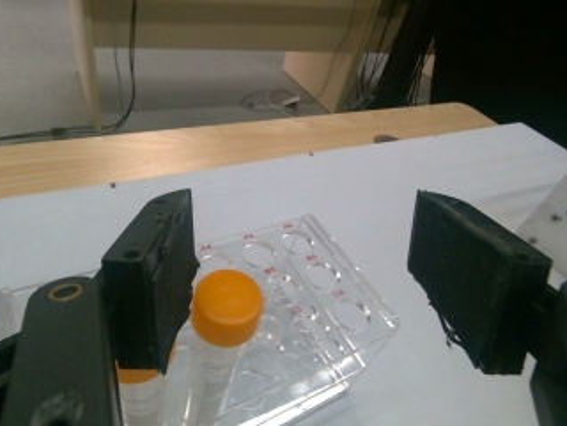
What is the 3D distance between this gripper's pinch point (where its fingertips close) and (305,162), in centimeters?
28.8

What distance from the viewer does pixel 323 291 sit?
0.610ft

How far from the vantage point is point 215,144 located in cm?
41.8

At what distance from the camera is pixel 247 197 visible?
0.334 metres

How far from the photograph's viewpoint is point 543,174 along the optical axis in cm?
49.0

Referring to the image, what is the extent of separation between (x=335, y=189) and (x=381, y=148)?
11.2 cm

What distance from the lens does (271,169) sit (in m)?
0.373

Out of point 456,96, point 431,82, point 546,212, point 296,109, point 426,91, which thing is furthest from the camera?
point 296,109

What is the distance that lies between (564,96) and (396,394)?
114.9 cm

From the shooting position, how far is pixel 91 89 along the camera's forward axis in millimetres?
1418

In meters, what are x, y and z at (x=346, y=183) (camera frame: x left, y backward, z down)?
(-0.061, -0.383, -0.029)

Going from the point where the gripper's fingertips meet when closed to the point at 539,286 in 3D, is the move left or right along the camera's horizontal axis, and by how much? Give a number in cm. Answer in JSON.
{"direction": "right", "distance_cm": 4.4}

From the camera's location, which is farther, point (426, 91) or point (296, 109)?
point (296, 109)

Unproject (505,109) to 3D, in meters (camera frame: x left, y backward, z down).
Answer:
(-0.687, -1.221, -0.321)

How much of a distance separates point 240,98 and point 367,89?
629 millimetres

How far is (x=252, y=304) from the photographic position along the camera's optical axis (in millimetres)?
111

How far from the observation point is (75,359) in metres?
0.052

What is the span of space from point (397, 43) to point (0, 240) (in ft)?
4.957

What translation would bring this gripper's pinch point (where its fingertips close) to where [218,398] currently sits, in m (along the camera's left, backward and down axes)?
(0.028, -0.027, 0.066)

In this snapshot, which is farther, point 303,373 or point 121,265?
point 303,373

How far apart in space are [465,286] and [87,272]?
231 mm

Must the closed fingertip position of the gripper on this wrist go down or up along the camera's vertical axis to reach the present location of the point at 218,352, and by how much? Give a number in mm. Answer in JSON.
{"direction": "down", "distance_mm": 40}

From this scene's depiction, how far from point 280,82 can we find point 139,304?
226.2 centimetres

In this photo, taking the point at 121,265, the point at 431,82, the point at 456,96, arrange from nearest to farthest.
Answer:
the point at 121,265, the point at 456,96, the point at 431,82

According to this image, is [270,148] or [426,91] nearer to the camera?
[270,148]

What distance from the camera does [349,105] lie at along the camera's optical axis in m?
1.930

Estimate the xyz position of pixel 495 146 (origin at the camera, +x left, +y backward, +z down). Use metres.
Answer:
(-0.279, -0.521, -0.088)
